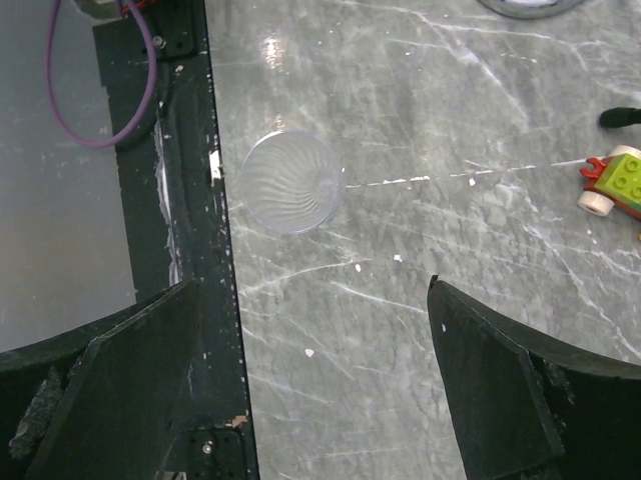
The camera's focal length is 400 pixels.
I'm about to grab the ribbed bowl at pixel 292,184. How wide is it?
0.054 metres

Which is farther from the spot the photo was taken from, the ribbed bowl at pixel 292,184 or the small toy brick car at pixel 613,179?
the small toy brick car

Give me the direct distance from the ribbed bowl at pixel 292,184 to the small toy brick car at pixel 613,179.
0.288 metres

